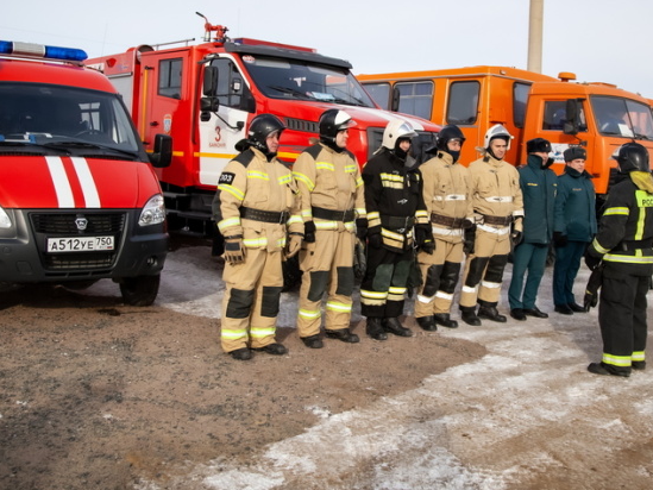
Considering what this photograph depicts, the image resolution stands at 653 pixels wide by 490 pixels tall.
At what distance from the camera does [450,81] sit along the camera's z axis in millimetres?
11816

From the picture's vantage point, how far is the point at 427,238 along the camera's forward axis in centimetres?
664

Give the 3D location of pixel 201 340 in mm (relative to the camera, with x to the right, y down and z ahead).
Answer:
(-1052, 806, 6066)

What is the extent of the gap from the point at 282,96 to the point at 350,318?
2.97m

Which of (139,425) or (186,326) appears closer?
(139,425)

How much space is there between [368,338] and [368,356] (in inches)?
24.1

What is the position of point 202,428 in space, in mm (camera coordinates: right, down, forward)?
(-720, 1070, 4212)

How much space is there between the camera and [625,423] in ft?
14.7

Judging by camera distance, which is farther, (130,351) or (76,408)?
(130,351)

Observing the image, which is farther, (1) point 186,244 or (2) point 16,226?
(1) point 186,244

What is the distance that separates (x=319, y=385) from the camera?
5.05 m

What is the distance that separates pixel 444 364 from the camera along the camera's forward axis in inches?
224

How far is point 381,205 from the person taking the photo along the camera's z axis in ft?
20.9

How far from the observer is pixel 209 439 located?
4.06 meters

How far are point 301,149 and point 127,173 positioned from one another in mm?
2057

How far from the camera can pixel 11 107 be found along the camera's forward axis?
6633 millimetres

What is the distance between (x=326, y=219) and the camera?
19.8 ft

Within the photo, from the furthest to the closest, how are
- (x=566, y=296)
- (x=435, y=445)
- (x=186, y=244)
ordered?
1. (x=186, y=244)
2. (x=566, y=296)
3. (x=435, y=445)

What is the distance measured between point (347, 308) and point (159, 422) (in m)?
2.37

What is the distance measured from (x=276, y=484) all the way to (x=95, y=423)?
4.32 ft

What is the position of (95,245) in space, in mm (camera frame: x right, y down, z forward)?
(-1971, 3, 6133)

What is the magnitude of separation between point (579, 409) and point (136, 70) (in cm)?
764

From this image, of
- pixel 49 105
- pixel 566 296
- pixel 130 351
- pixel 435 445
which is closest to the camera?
pixel 435 445
